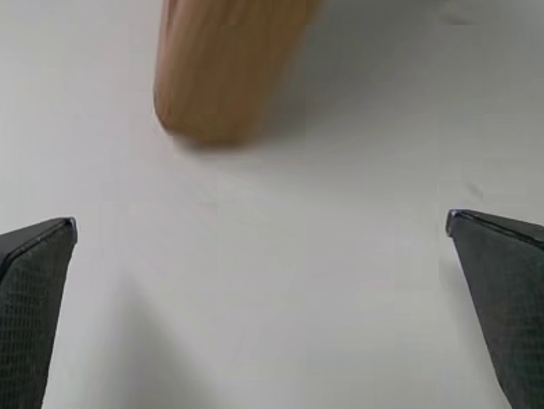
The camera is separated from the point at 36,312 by 0.080m.
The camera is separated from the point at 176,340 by 0.115m.
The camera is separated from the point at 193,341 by 0.115m.
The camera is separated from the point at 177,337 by 0.115m.
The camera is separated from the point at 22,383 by 0.073m.
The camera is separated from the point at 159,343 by 0.114m.
